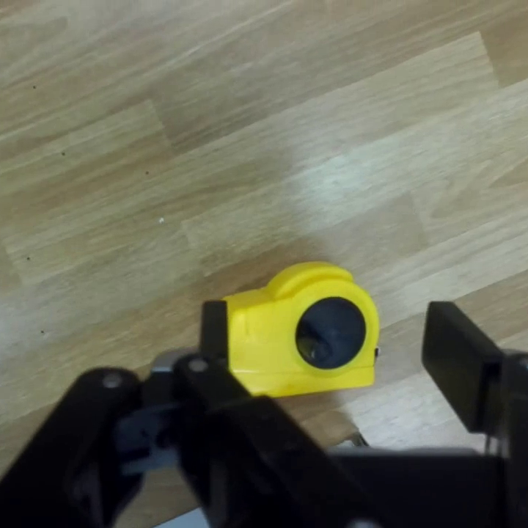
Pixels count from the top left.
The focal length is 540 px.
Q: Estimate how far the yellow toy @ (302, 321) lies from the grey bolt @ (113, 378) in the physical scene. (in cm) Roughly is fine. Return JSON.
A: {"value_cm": 9}
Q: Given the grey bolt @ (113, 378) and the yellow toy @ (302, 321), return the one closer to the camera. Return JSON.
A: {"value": "grey bolt"}
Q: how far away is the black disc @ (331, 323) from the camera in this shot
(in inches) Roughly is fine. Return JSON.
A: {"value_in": 7}
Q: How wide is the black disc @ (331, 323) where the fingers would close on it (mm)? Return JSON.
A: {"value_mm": 26}
